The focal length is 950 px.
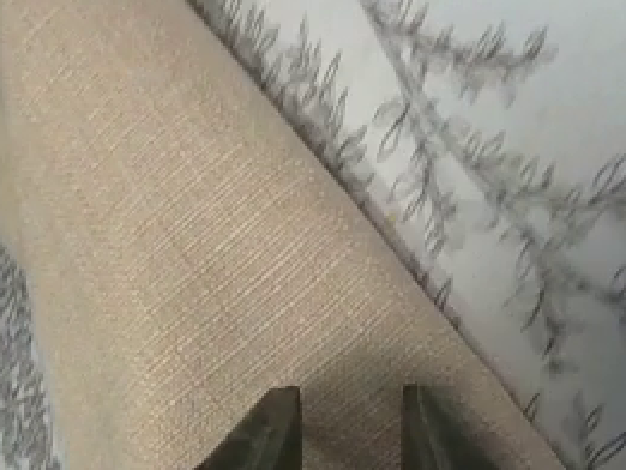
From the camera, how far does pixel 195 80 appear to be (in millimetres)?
176

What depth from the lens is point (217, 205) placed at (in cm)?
17.0

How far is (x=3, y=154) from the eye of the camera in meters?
0.22

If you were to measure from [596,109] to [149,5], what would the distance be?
91 mm

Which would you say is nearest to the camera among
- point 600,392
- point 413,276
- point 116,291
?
point 600,392

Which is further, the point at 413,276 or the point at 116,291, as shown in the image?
the point at 116,291

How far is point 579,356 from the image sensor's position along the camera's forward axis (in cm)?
13.7

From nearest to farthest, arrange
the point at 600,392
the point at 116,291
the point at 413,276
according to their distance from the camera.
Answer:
the point at 600,392 < the point at 413,276 < the point at 116,291

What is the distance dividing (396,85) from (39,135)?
0.264ft

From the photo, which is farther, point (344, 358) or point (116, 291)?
point (116, 291)

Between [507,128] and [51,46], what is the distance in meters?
0.10

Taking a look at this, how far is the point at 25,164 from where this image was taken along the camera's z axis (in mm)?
200

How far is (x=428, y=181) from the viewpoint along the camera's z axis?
151mm

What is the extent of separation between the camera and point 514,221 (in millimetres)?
141

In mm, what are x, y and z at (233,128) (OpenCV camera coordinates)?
(-14, -19, 171)

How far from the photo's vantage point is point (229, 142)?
171mm

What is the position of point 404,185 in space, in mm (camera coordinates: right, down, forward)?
(15, -8, 155)

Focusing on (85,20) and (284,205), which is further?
(85,20)

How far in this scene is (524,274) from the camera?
141 mm

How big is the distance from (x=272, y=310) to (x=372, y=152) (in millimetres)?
32

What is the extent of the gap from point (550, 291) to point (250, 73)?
7.2cm

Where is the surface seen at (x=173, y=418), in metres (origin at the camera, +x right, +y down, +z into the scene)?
(-0.026, 0.035, 0.178)

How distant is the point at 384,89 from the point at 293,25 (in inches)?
0.92
